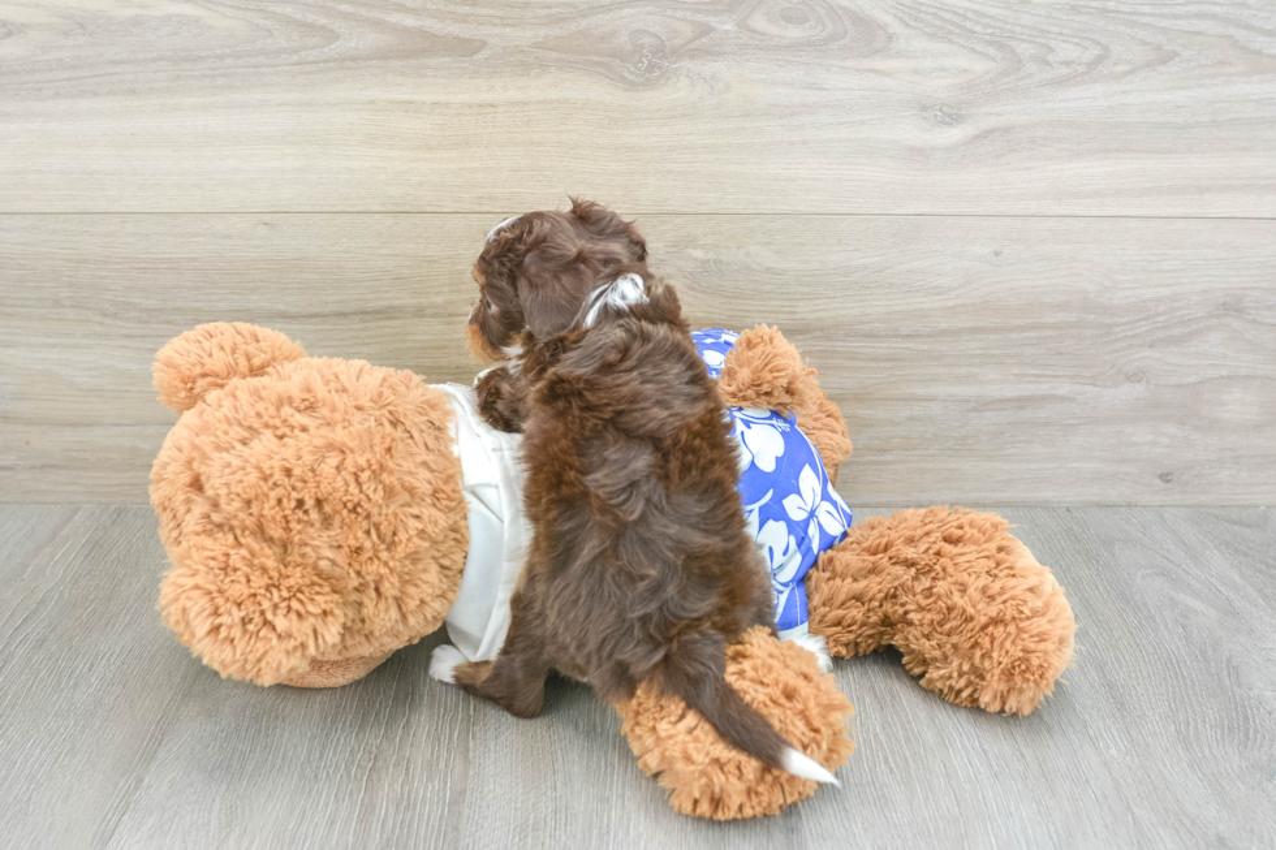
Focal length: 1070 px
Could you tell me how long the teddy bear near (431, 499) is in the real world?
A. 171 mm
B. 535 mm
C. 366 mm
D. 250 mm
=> B
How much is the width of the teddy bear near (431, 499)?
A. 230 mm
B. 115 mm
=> A
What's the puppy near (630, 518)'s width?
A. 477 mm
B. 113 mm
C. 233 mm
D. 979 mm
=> B
